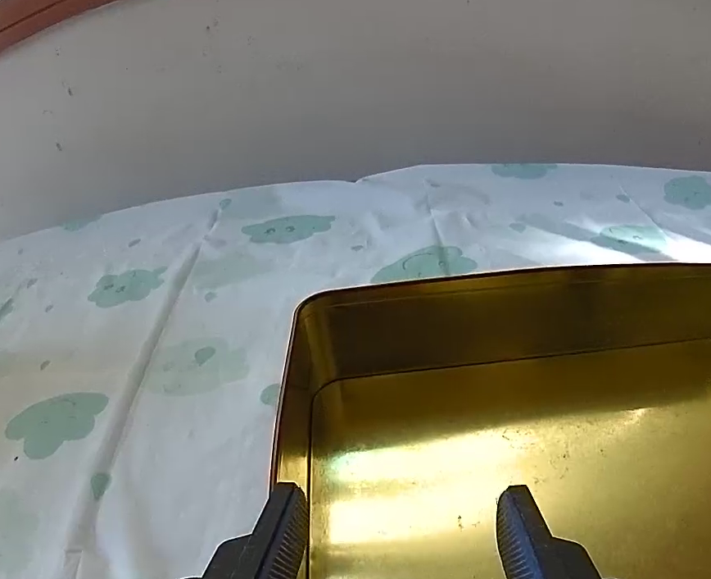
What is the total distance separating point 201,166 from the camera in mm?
563

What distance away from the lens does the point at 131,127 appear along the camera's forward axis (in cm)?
53.8

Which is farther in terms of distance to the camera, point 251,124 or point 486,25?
point 251,124

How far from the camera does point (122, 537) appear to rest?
16.7 centimetres

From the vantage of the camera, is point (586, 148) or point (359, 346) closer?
point (359, 346)

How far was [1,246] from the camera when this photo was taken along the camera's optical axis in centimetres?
45.1

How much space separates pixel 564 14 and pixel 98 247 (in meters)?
0.51

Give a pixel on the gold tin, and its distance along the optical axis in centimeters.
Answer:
[561, 294], 20.3 centimeters

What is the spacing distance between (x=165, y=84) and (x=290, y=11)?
159 mm

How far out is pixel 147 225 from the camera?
0.41 m

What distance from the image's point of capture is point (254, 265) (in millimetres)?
328

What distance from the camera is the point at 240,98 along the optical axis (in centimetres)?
52.1

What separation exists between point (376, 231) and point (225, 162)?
29.3 cm

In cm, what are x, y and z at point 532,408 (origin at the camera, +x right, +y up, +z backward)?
(7.4, -4.9, -19.9)

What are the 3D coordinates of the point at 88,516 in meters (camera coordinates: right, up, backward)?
(-0.116, -0.090, -0.176)

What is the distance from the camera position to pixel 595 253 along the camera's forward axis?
0.30m

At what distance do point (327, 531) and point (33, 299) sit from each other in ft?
1.04

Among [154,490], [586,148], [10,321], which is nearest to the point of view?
[154,490]
